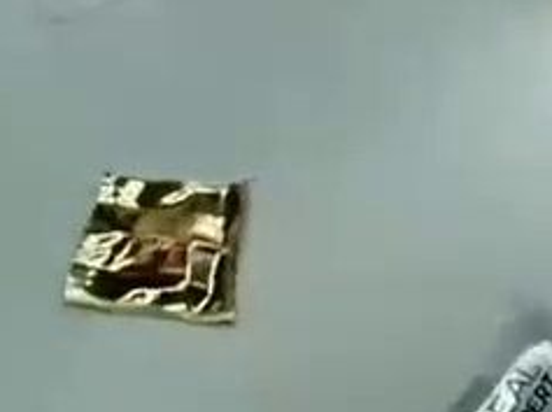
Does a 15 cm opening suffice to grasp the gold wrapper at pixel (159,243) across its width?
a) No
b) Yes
b
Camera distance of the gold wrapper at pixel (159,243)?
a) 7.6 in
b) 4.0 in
a
